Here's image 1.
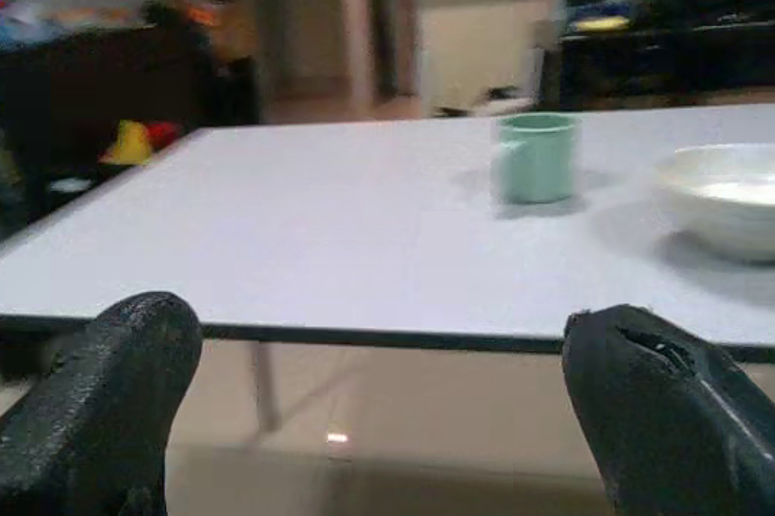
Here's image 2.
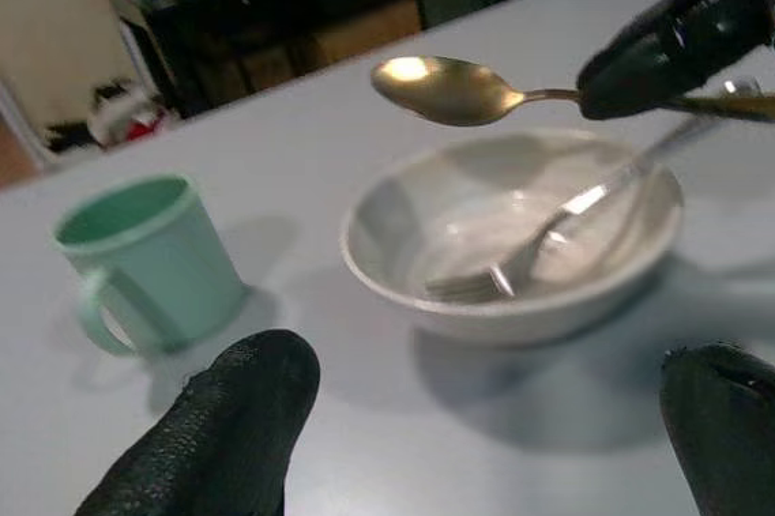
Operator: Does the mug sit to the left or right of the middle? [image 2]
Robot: left
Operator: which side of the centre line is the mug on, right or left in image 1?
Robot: right
